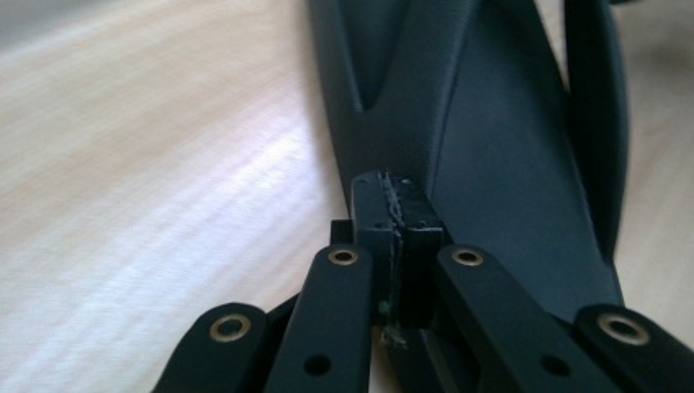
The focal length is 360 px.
| the flip-flop at (491, 154) z distance from camera | 16 cm. |
| the spot at pixel (565, 205) camera distance | 16 cm. |
| the spot at pixel (151, 234) camera depth | 12 cm. |
| range the spot at pixel (30, 361) to the flip-flop at (491, 154) | 18 cm. |
| closer to camera (the spot at pixel (323, 41) vs the spot at pixel (9, 233)) | The spot at pixel (9, 233). |
| true distance the spot at pixel (151, 234) to the spot at pixel (9, 233) | 4 cm. |
